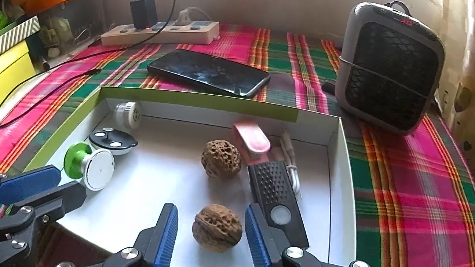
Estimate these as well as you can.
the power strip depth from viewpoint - 36 cm.
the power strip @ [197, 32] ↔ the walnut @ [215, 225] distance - 35 cm.
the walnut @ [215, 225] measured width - 3 cm.
